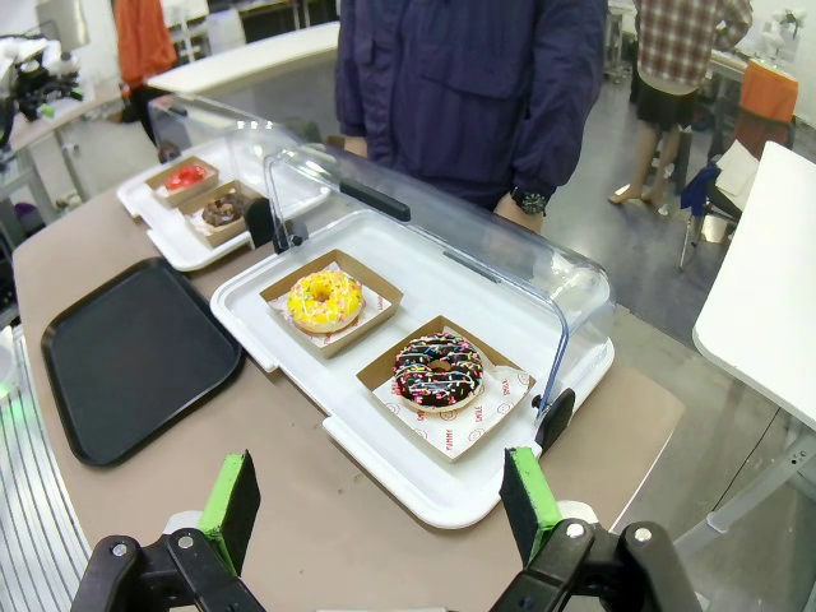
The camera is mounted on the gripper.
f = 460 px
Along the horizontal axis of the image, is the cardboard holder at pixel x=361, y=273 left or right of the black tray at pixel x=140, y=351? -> Right
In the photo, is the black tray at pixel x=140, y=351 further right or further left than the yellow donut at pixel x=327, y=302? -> Left
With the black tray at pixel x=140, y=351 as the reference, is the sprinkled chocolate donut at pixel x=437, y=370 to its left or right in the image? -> Right
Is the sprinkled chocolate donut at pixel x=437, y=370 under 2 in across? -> No
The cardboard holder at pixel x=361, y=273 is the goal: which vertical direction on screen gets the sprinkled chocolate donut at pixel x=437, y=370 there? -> Up
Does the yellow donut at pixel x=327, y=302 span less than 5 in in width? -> Yes
